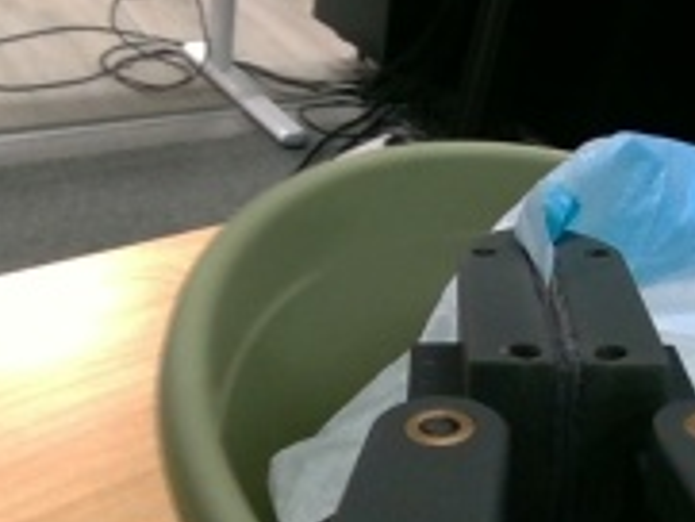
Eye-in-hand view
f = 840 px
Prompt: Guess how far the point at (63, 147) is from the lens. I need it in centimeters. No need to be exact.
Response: About 182 centimeters.

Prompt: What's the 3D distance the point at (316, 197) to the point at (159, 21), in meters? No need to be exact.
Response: About 2.27 meters.

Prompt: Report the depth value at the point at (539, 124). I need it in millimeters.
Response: About 1756 millimeters.

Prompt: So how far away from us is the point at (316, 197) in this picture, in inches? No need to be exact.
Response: About 9 inches.

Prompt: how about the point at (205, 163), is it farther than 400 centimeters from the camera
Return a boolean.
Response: False

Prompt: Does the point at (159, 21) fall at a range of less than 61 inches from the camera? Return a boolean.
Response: False

